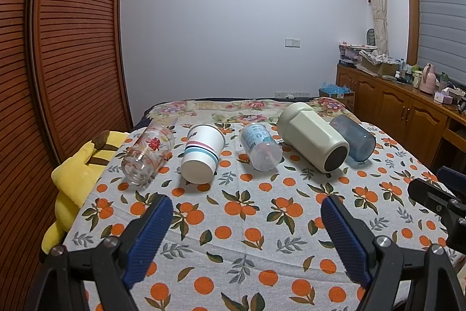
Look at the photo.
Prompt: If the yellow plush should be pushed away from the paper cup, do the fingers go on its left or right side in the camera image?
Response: right

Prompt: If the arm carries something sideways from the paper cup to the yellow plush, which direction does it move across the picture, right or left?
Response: left

